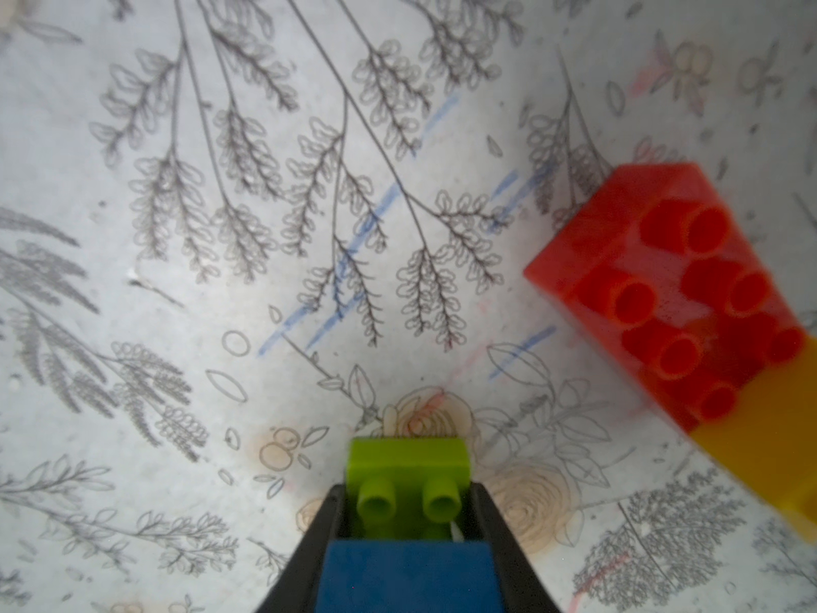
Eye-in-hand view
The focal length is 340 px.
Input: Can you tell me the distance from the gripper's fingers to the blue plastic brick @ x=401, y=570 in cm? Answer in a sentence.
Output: Measured at the fingertips, my distance to the blue plastic brick @ x=401, y=570 is 3.1 centimetres.
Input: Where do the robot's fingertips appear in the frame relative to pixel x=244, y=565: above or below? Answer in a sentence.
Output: The robot's fingertips appear above pixel x=244, y=565 in the frame.
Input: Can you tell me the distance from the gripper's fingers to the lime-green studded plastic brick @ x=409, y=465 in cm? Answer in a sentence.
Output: The separation between the fingertips and the lime-green studded plastic brick @ x=409, y=465 measures 1.6 centimetres.
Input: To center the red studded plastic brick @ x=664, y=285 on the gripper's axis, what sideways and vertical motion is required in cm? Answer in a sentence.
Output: The lateral and vertical move bringing the gripper in line with the red studded plastic brick @ x=664, y=285 is 4.9 centimetres right and 6.1 centimetres up.
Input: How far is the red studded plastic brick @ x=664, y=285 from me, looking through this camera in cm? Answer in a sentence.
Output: The distance between the lens and the red studded plastic brick @ x=664, y=285 is 6.6 centimetres.
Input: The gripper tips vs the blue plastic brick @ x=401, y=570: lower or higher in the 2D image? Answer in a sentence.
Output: The gripper tips are higher in the 2D image.
